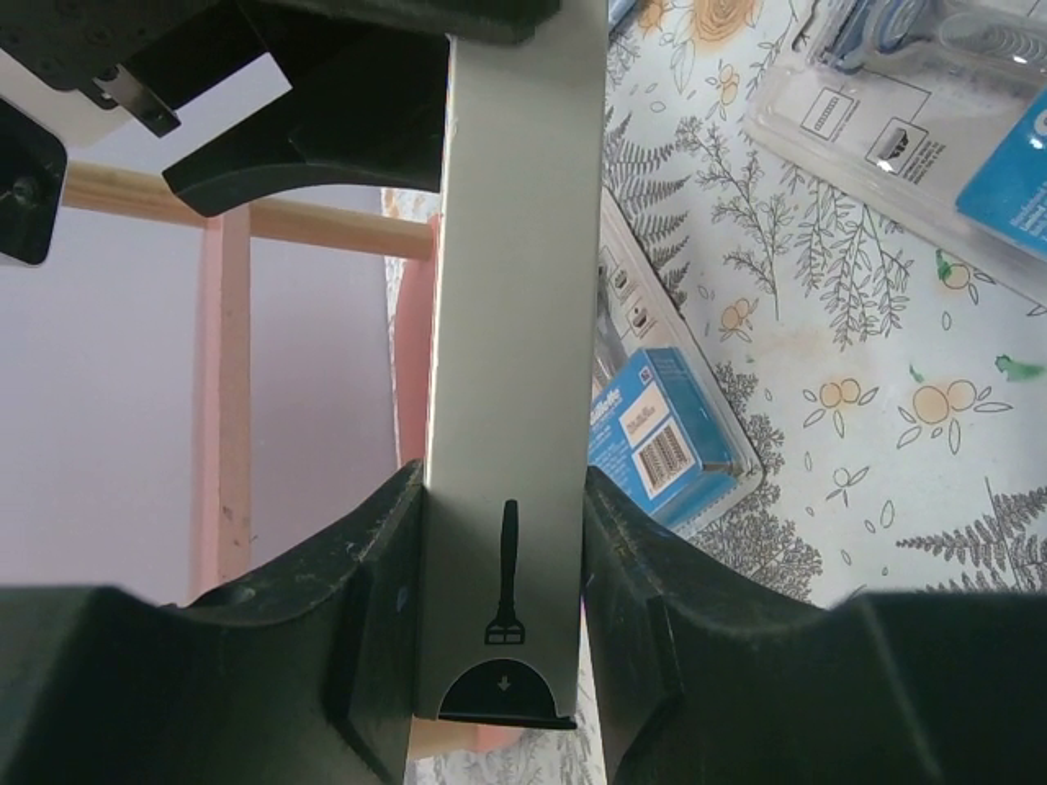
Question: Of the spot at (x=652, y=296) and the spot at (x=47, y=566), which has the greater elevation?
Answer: The spot at (x=47, y=566).

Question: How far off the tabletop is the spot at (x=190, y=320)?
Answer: 18.8 centimeters.

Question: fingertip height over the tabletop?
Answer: 15.6 centimeters.

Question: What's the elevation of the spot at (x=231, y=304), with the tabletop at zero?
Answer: 18.8 centimeters.

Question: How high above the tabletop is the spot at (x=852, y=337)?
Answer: 0.0 centimeters.

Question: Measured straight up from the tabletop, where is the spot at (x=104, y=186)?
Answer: 25.4 centimeters.

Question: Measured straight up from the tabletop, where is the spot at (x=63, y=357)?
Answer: 28.7 centimeters.

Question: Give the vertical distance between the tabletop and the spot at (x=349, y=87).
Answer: 17.8 centimeters.

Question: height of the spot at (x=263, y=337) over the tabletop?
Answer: 12.2 centimeters.

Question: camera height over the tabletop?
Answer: 23.1 centimeters.

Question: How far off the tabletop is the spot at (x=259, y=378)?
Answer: 12.6 centimeters.

